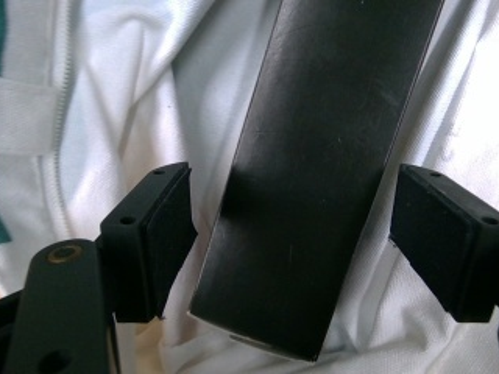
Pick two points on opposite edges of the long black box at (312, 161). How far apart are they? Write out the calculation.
Actual size ≈ 4.7 cm
Endpoints: (242, 138), (378, 183)
Size in pixels = sqrt((378 - 242)^2 + (183 - 138)^2) = 143 px
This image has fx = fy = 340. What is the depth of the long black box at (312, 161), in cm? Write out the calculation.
Distance = focal length * actual size / size in pixels = 340 * 4.7 / 143 = 11.2 cm
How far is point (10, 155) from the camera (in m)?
0.111
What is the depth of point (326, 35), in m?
0.106
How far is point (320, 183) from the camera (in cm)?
11.1
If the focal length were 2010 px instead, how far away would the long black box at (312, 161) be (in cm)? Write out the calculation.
Distance = focal length * actual size / size in pixels = 2010 * 4.7 / 143 = 66.1 cm
